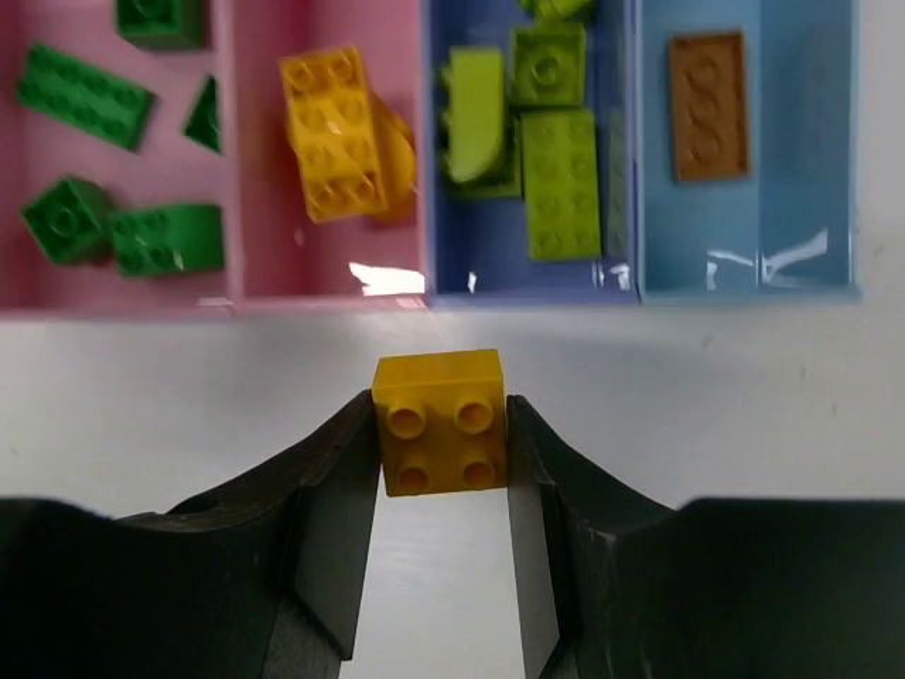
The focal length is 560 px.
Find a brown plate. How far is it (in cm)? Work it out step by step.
Pixel: (707, 105)
Opposite edges: (705, 34), (711, 180)
Span in pixels = sqrt((711 - 705)^2 + (180 - 34)^2) = 146 px
Physical span: about 6.4 cm
Depth = focal length * physical span / span in pixels = 560 * 6.4 / 146 = 24.5 cm
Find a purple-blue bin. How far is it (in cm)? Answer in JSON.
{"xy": [481, 239], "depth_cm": 26.8}
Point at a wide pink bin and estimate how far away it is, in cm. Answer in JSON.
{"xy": [113, 296], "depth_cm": 28.7}
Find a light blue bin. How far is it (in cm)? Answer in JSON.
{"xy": [750, 212], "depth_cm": 25.6}
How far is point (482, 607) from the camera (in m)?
0.282
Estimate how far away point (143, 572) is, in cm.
4.5
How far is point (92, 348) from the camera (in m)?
0.292
